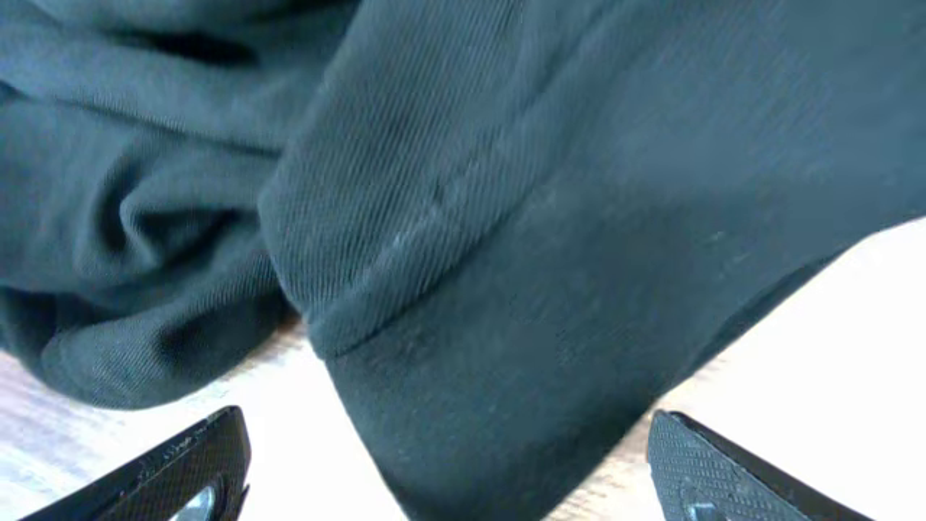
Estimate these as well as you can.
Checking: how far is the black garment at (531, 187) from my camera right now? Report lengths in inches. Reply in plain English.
It's 4.2 in away.
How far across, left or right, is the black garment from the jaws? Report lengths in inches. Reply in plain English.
It's 0.7 in to the right.
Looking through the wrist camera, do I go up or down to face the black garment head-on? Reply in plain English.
Up, in the image.
